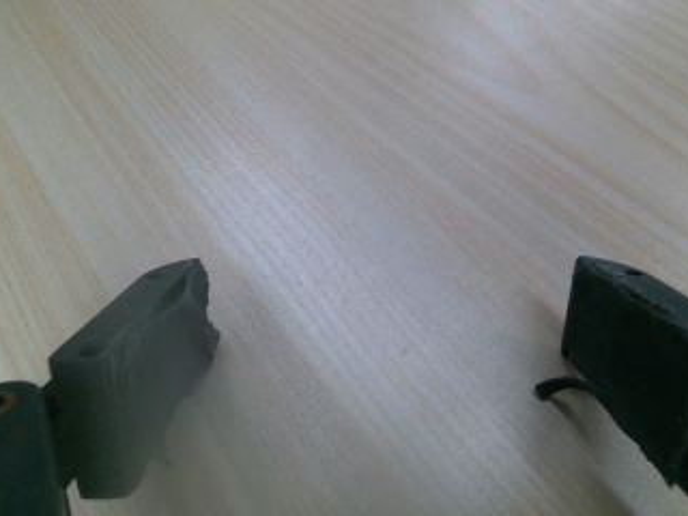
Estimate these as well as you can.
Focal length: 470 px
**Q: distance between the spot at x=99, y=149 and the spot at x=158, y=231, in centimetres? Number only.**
3.5

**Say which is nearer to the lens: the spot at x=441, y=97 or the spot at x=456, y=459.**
spot at x=456, y=459

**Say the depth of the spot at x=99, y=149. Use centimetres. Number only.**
13.3

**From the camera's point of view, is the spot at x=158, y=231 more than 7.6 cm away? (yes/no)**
yes

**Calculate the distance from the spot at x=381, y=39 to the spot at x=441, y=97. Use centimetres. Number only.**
3.2

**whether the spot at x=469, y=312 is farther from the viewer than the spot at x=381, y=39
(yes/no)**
no

